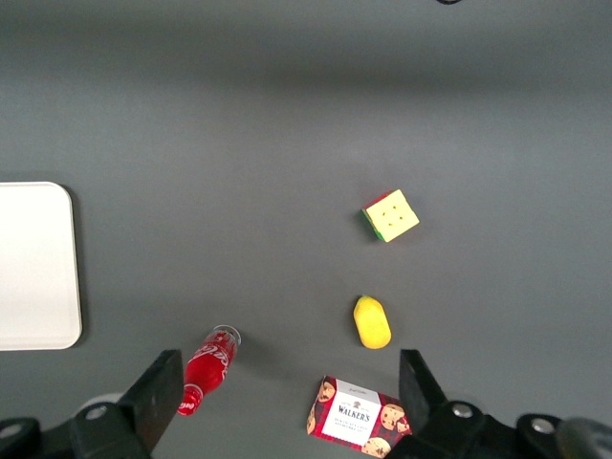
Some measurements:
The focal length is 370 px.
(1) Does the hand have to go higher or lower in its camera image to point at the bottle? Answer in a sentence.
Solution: In the wrist camera frame, the gripper points at the bottle by going down.
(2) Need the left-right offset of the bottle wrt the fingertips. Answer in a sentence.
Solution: The side offset from the fingertips to the bottle works out to 0.126 m left.
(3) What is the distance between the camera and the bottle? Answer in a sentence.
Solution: The bottle sits 0.476 m from the camera.
